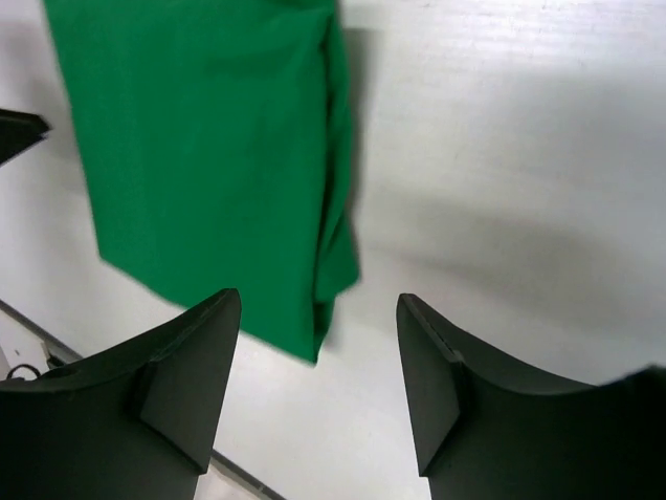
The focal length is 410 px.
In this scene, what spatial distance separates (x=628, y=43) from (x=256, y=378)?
1.074 feet

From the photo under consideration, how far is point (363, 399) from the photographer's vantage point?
11.45 inches

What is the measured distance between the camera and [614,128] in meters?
0.152

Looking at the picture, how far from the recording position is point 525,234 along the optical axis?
0.607 ft

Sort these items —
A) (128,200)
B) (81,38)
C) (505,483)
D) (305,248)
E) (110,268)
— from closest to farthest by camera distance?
(505,483), (305,248), (81,38), (128,200), (110,268)

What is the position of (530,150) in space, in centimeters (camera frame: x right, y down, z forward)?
(8.2, -4.1, 17.0)

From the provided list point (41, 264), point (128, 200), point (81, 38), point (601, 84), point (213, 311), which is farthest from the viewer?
point (41, 264)

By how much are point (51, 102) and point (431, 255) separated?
348 mm

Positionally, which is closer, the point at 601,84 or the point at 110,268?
the point at 601,84

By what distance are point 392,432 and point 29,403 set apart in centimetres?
27.7

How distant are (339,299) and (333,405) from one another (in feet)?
0.327

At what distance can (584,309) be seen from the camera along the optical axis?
0.184 metres

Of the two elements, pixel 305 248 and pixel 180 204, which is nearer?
pixel 305 248

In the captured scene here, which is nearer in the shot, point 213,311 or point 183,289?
point 213,311

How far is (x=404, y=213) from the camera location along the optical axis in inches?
8.41

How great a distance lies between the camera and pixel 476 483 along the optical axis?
0.075 meters

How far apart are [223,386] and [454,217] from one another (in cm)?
13.1

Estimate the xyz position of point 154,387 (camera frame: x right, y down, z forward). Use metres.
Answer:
(-0.036, 0.028, 0.082)

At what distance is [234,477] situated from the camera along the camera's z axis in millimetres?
464

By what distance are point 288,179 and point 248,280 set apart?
8.4 centimetres

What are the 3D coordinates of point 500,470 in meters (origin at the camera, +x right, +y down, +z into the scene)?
(0.027, 0.035, 0.065)

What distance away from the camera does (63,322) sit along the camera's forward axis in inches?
21.89

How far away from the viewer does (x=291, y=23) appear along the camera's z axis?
17.6 cm
